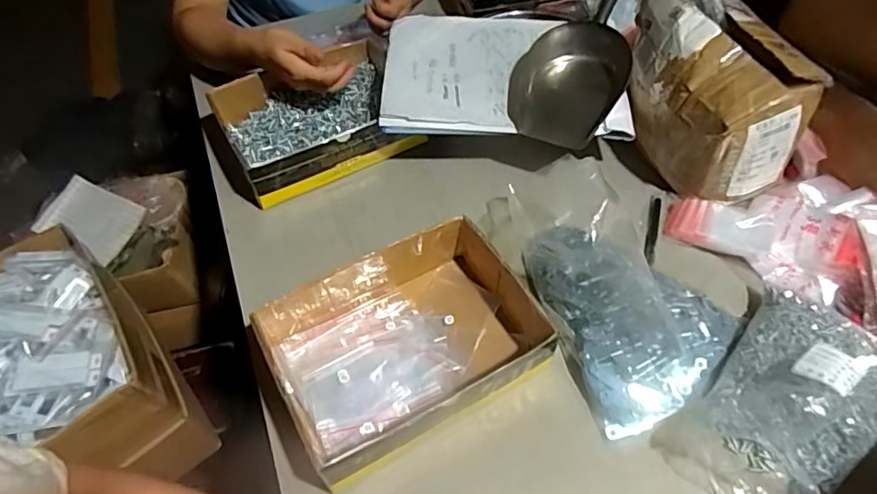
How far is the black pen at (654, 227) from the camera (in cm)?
68.4
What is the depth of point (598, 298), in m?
0.589
